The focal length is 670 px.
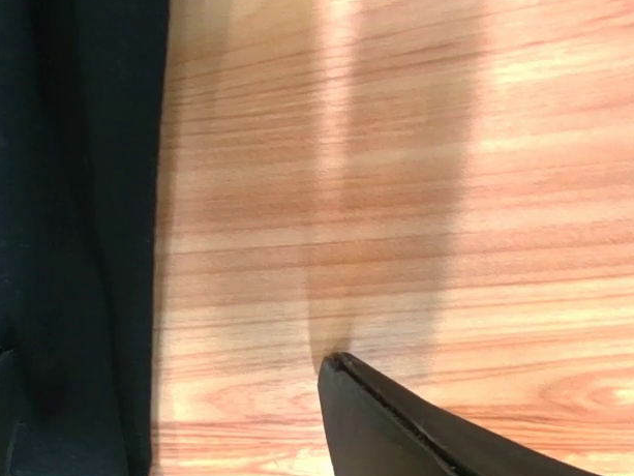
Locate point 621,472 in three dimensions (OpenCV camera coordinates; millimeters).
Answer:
(72, 57, 175)

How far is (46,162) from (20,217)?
12 millimetres

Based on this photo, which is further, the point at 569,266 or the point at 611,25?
the point at 569,266

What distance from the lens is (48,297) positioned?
130 mm

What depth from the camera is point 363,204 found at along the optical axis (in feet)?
0.446

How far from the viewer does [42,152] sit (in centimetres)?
11.7

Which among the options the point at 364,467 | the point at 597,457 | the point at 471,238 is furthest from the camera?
the point at 597,457

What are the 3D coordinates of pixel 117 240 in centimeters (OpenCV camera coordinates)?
(-4.0, 0.0, 12.9)

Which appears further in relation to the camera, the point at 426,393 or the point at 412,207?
the point at 426,393

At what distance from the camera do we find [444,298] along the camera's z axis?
0.484ft

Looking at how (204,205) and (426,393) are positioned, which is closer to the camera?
(204,205)

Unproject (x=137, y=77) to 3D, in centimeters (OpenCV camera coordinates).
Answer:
(-3.2, -2.9, 11.6)

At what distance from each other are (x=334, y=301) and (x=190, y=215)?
3.6 centimetres

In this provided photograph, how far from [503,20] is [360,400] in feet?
0.226

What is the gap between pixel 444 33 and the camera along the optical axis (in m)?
0.123

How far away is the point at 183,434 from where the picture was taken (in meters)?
0.159

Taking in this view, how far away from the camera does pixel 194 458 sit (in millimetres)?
163

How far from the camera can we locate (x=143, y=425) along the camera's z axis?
0.153 metres

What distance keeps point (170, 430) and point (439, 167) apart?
8.7 centimetres

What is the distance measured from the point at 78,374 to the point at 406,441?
77mm

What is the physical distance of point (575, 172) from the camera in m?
0.138

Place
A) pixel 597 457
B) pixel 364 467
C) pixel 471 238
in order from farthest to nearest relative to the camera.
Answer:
pixel 597 457 > pixel 471 238 > pixel 364 467
